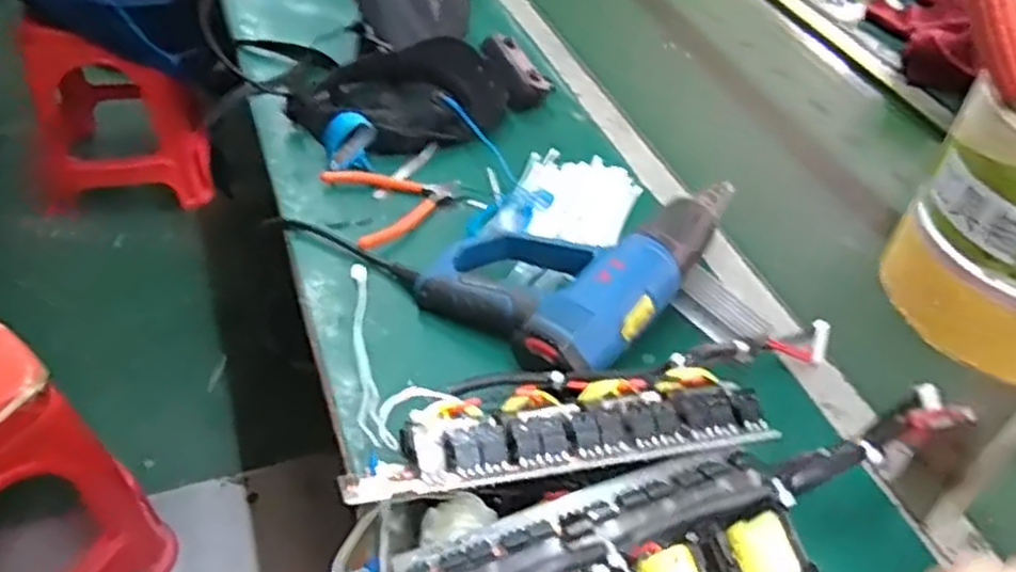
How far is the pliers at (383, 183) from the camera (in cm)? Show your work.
Edge pixels: (319, 175), (453, 198)
True span across the line of sight ≈ 14.5 cm
Span in the image = √((453 − 319)² + (198 − 175)²) = 136 px
Focal length ≈ 810 px
Distance from the camera = focal length × true span ÷ span in the image = 810 × 14.5 ÷ 136 = 86.4 cm
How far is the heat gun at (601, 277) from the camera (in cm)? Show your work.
Edge pixels: (411, 288), (722, 214)
True span across the line of sight ≈ 30.0 cm
Span in the image = √((722 − 411)² + (288 − 214)²) = 320 px
Distance from the camera = focal length × true span ÷ span in the image = 810 × 30.0 ÷ 320 = 75.9 cm
